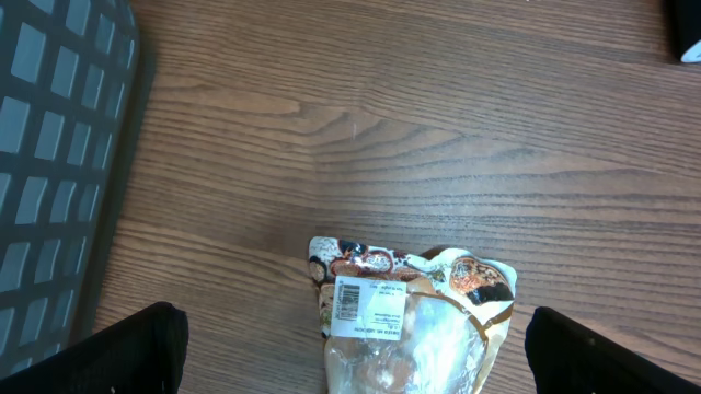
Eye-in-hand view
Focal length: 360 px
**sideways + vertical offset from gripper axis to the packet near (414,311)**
You'd move 0.043 meters right and 0.106 meters down.

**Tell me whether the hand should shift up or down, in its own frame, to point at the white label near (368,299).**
Move the gripper down.

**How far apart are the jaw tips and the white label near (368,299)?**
Looks like 0.152 meters.

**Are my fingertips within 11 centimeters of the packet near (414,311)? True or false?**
False

